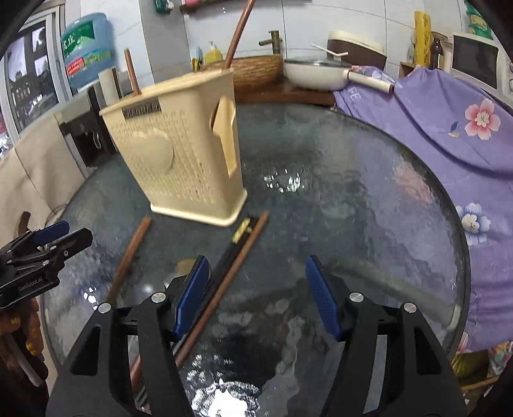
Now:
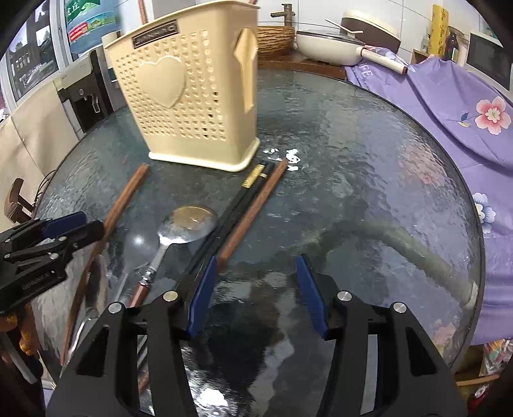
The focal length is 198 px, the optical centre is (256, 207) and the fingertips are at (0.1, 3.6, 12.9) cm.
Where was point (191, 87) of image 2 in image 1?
[178, 158]
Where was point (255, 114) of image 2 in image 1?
[240, 170]
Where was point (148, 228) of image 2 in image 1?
[156, 278]
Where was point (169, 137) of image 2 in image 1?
[166, 195]
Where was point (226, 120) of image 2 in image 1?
[212, 185]
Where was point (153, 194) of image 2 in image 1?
[157, 246]
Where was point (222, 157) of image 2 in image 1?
[214, 213]
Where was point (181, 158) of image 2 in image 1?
[179, 213]
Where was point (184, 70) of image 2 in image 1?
[170, 143]
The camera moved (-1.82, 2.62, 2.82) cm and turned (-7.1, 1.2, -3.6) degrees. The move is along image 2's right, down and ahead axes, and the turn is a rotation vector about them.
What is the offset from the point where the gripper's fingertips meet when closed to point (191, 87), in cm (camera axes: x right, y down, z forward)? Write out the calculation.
In image 1: (178, 158)
Lens distortion: too large to triangulate
Estimated depth ≈ 13.0 cm
Right of the camera ≈ -5.2 cm
Down from the camera ≈ -9.5 cm
From the fingertips = (right, down, depth) - fingertips = (-5.2, -9.5, 13.0) - (0.1, 3.6, 12.9) = (-5.3, -13.1, 0.1) cm
Between the fingers? no
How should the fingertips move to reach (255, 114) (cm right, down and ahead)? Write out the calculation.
In image 1: (240, 170)
Lens distortion: too large to triangulate
Estimated depth ≈ 18.6 cm
Right of the camera ≈ -0.1 cm
Down from the camera ≈ -9.5 cm
From the fingertips = (right, down, depth) - fingertips = (-0.1, -9.5, 18.6) - (0.1, 3.6, 12.9) = (-0.2, -13.1, 5.7) cm
Between the fingers? no
